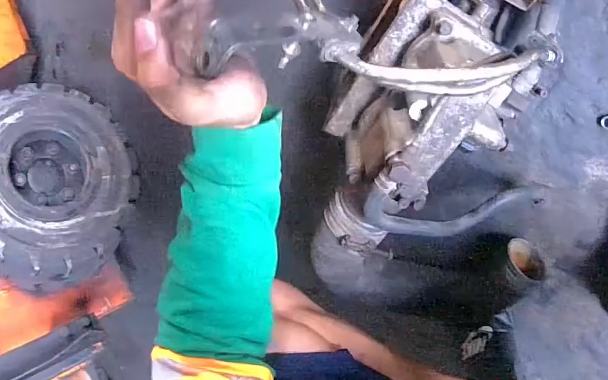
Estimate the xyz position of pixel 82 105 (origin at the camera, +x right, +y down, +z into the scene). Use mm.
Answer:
(-568, -202, 982)

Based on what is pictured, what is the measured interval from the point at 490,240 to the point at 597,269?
0.585 ft

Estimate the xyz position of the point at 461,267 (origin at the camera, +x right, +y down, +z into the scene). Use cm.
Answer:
(21.8, 11.1, 57.2)

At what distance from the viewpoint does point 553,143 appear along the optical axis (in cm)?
50.6

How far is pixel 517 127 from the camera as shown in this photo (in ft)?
1.702

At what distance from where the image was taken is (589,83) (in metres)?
0.449

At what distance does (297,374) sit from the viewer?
1.486 ft

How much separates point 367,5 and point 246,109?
39.6 cm

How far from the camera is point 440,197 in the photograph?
617mm

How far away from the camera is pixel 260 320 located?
1.151 feet

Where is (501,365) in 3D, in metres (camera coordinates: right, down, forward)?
(0.311, 0.294, 0.612)

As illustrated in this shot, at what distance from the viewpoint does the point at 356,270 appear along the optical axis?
0.544m

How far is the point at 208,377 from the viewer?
0.986 ft

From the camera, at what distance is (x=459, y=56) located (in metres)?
0.360
